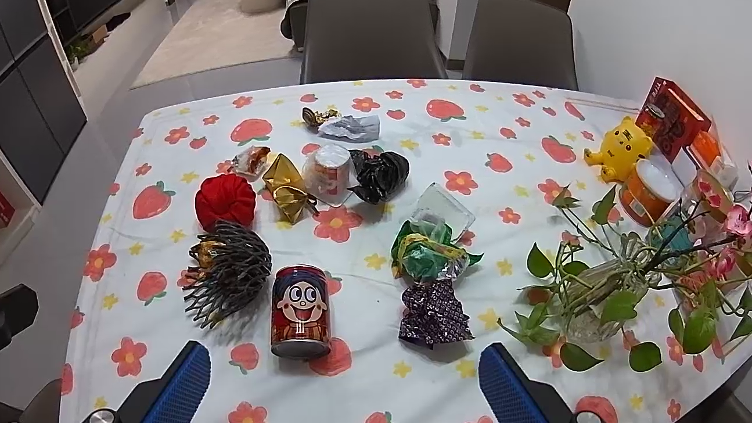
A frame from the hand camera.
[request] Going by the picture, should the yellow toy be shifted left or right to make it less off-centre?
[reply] left
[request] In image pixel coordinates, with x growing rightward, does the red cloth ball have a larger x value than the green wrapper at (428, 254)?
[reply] no
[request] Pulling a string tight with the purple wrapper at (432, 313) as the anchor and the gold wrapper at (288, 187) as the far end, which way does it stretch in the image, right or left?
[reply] left
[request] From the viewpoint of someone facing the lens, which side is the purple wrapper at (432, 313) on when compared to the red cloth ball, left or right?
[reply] left
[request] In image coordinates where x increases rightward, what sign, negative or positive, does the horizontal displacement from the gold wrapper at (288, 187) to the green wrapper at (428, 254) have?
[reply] positive
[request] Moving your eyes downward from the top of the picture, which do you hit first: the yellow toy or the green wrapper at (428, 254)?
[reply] the yellow toy
